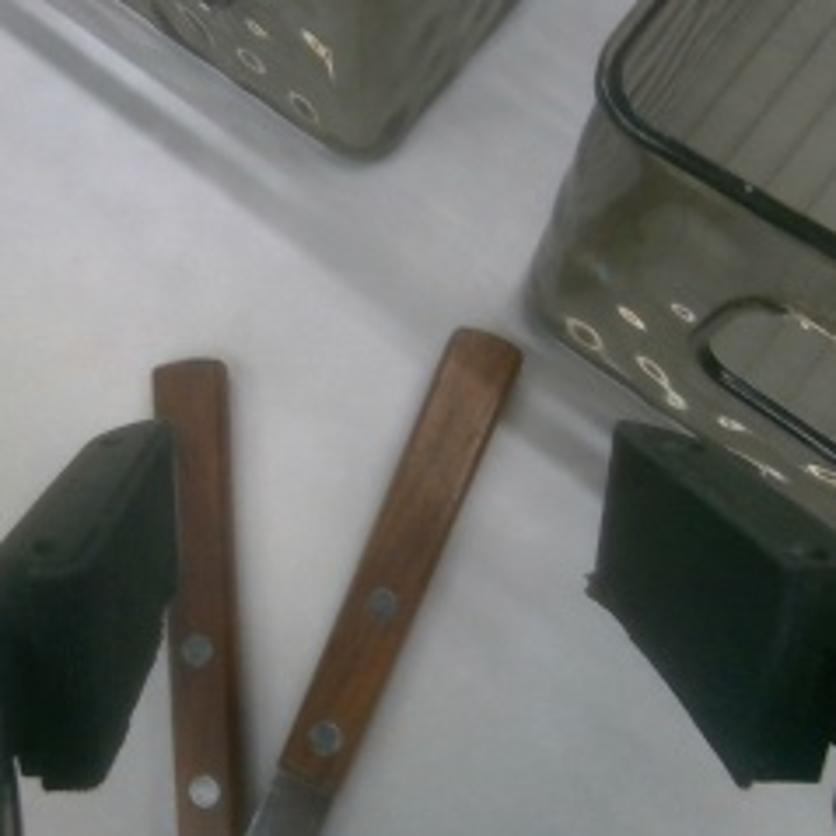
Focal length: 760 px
The z-distance from the camera to the brown handle at (473, 376) is sixteen centimetres.
The span of the brown handle at (473, 376) along its longest direction is ten centimetres.
